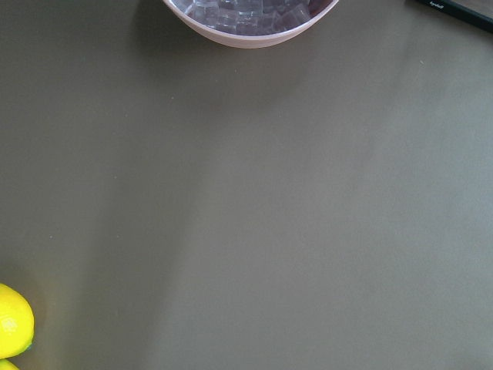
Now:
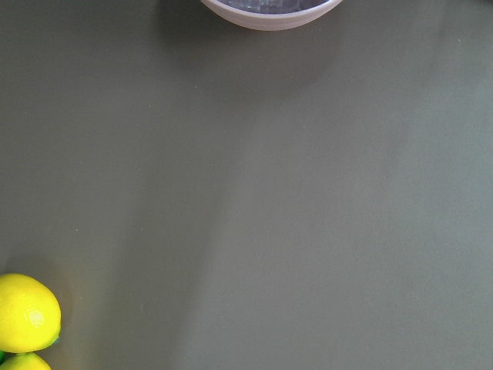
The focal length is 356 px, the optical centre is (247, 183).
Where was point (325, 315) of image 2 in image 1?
[294, 319]
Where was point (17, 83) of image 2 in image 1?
out of view
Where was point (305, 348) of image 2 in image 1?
[274, 350]
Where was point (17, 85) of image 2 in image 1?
out of view
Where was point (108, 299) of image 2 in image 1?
[83, 305]
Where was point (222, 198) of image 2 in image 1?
[197, 206]
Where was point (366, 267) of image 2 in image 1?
[333, 273]
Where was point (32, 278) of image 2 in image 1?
[5, 285]
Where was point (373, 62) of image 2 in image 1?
[342, 80]
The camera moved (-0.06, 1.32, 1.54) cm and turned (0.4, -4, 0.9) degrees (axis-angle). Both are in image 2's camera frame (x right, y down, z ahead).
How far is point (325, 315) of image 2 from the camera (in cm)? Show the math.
Same point in image 1: (294, 319)
Lens distortion: small
With the camera's turn undone = (294, 319) rotated by (-0.4, 4, -0.9) degrees = (322, 323)
Parallax in y = 323 - 315 = 8 px, too small to triangulate
Estimated depth ≈ 38.5 cm
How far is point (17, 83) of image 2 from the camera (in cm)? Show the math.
Same point in image 1: out of view, so can't triangulate
Estimated depth ≈ 39.6 cm
